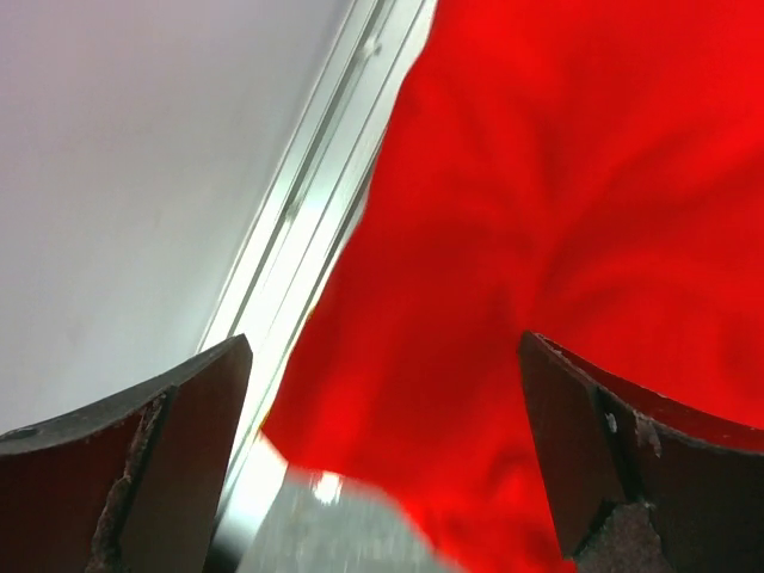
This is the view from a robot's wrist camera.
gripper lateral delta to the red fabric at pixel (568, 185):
Right: 2.9 in.
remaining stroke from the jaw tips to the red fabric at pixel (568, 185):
2.7 in.
